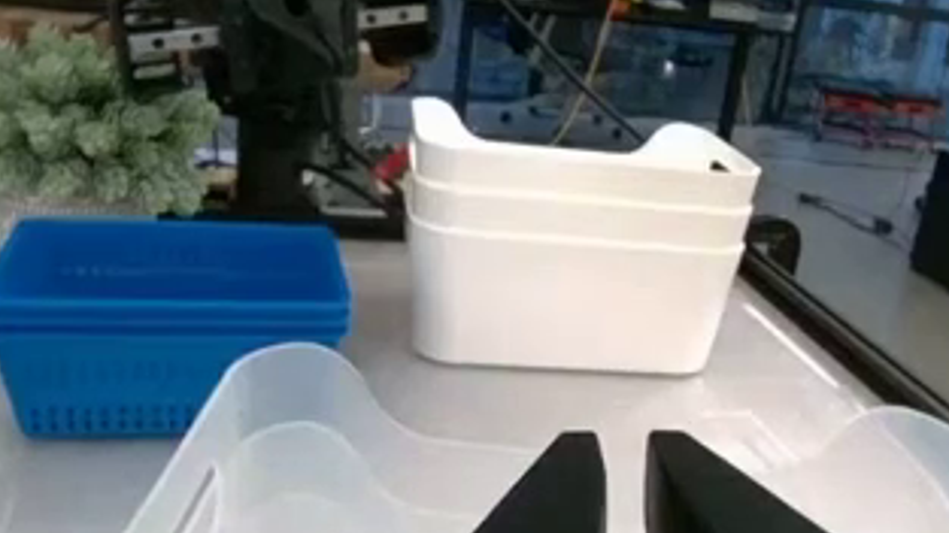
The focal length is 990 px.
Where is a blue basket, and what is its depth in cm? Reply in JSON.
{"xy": [128, 304], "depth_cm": 41.2}
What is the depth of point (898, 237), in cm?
390.9
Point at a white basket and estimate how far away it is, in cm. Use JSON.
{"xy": [683, 171], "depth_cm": 53.1}
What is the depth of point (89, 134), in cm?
53.5
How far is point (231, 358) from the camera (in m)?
0.44
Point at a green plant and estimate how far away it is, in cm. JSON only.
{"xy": [50, 137], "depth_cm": 52.6}
